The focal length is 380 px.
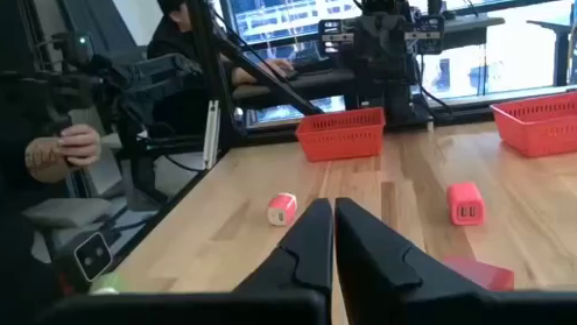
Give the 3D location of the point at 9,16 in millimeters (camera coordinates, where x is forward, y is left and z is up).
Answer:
(1624, 1195, 626)

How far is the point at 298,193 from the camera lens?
0.56m

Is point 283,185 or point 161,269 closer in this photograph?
point 161,269

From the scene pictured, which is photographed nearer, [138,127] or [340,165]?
[340,165]

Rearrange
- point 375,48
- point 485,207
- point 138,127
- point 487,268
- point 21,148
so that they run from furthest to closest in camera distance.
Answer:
point 138,127, point 21,148, point 375,48, point 485,207, point 487,268

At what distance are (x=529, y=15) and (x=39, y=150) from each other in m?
3.26

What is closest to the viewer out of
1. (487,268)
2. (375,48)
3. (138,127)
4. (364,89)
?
(487,268)

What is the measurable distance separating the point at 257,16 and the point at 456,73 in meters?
1.86

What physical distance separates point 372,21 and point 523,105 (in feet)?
0.95

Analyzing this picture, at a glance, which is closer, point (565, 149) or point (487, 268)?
point (487, 268)

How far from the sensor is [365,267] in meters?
0.07

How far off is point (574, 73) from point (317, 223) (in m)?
3.12

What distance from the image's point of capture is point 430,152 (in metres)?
0.61

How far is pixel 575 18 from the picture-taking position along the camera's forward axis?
218.1 centimetres

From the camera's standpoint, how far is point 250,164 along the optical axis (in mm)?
710

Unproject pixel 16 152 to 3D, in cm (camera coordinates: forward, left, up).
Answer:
(58.2, 41.1, 1.6)

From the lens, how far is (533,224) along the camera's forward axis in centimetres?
39.5

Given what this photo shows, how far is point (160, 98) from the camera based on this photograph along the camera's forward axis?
2.969 feet

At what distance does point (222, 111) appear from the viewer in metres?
0.79

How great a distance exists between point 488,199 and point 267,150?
0.42 m

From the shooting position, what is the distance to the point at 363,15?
0.57 meters

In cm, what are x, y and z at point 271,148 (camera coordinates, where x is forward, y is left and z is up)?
(77.3, 3.5, 2.9)

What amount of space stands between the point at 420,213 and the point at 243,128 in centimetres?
48.2
